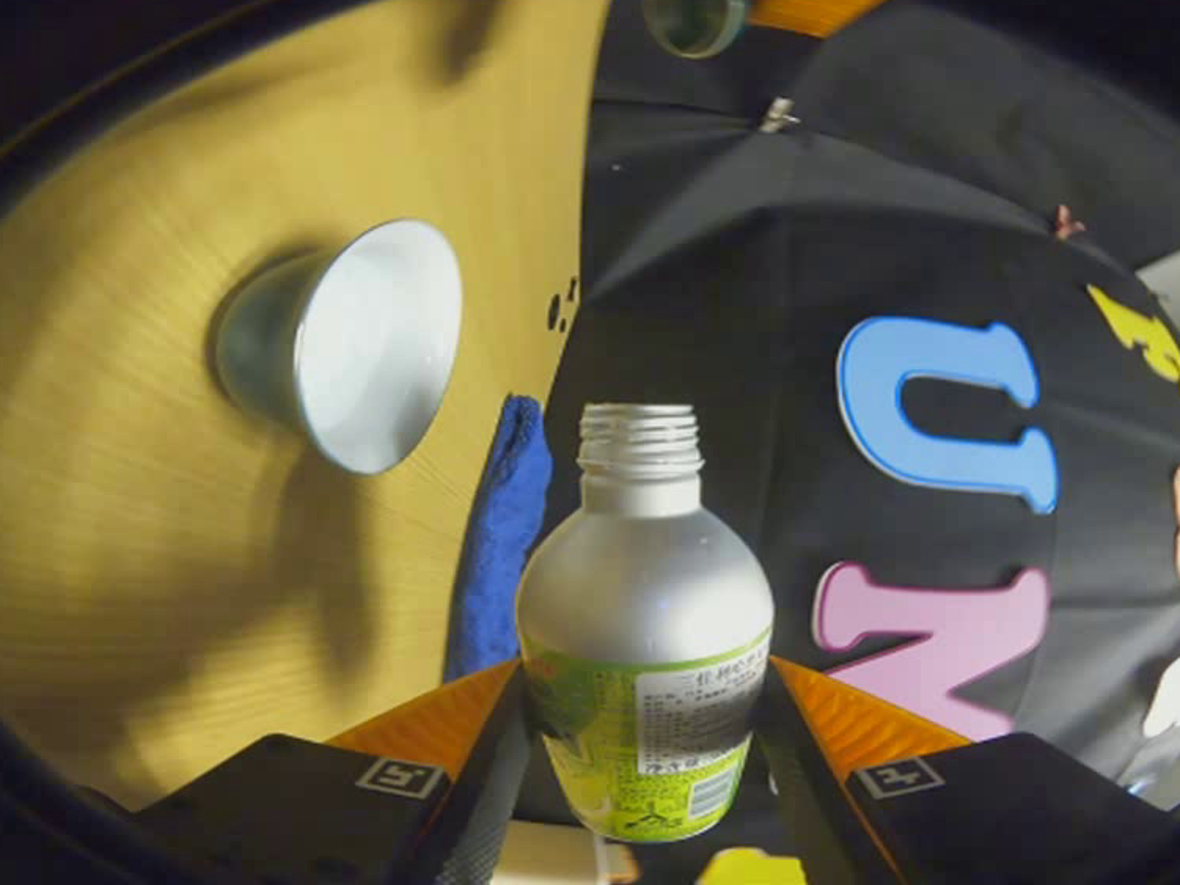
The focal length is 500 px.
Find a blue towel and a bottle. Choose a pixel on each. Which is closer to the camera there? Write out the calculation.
Blue towel: pixel (508, 511), depth ≈ 43.1 cm
Bottle: pixel (648, 609), depth ≈ 9.4 cm
Comparison: 9.4 < 43.1
Closer to the camera: bottle
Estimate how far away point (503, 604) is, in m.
0.47
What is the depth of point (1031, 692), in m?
0.48
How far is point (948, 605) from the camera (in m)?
0.48
